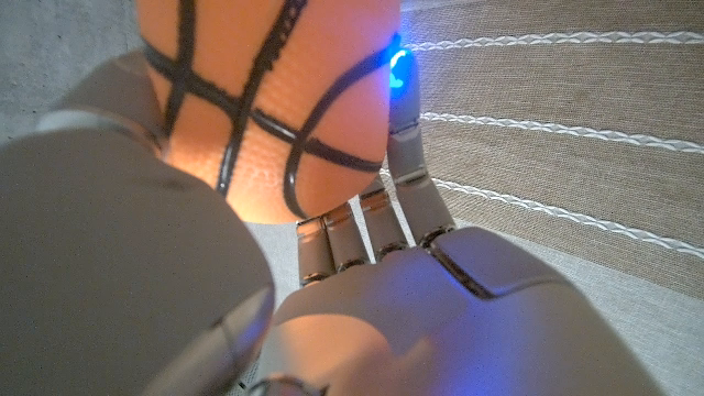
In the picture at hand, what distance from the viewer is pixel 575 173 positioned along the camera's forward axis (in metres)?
0.34

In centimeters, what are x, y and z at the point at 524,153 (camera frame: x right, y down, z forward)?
(26.4, -6.9, 36.7)

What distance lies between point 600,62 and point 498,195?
0.620ft

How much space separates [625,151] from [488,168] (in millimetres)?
149

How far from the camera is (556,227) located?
0.36 metres

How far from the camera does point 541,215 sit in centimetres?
36.6

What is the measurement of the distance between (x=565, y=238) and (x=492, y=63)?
0.26 m

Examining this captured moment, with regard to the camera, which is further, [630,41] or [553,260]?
[553,260]

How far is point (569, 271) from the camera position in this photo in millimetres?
359

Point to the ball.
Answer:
[276, 100]

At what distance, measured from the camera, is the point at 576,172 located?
0.34m

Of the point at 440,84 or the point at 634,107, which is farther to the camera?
the point at 440,84

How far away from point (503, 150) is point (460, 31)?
185 millimetres

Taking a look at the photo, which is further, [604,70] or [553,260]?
[553,260]

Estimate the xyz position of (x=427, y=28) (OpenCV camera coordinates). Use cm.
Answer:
(13.5, -27.1, 41.3)

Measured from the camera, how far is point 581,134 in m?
0.33

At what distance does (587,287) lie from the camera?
1.149 ft

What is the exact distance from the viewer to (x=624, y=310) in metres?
0.33
